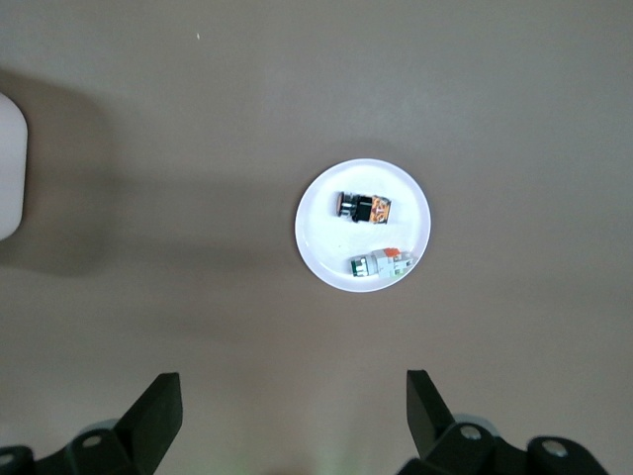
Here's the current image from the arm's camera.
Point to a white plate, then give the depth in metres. column 322, row 238, 0.537 meters
